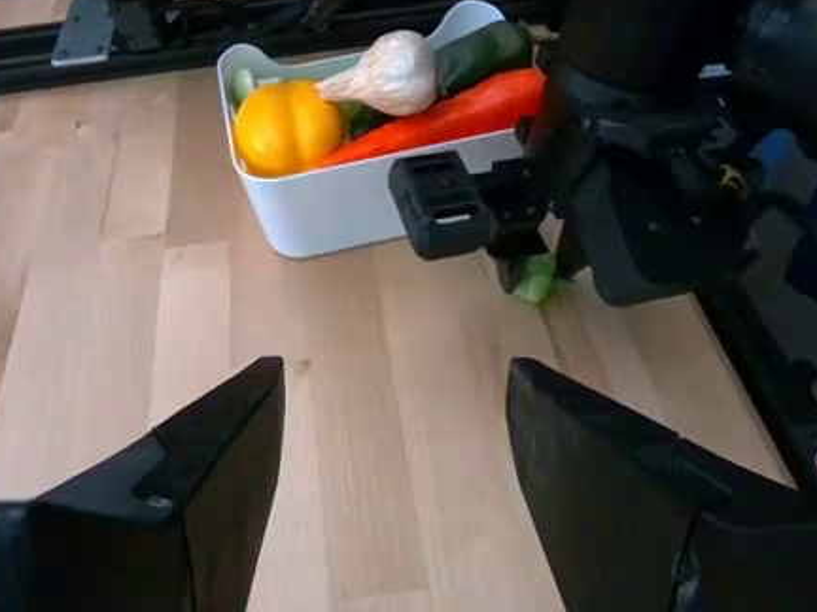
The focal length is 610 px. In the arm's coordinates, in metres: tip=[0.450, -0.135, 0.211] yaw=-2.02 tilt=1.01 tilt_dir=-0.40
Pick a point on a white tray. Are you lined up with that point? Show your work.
White tray: pixel (339, 216)
Spot straight below the gripper: (405, 608)
Gap right in the image ≈ -0.029 m
Gap up in the image ≈ 0.206 m
Image right, in the arm's axes = (cos(yaw), sin(yaw)) = (cos(-2.02), sin(-2.02)) = (-0.434, -0.901)
Image up, in the arm's axes = (-sin(yaw), cos(yaw)) = (0.901, -0.434)
Move = gap right × image right + gap up × image up = -0.029 × (-0.434, -0.901) + 0.206 × (0.901, -0.434) = (0.198, -0.063) m
New position = tip + move = (0.450, -0.135) + (0.198, -0.063) = (0.648, -0.198) m
Distance to move = √(0.198² + (-0.063)²) = 0.208 m
Lined up (within 0.02 m)? 0.208 ≥ 0.02, so no
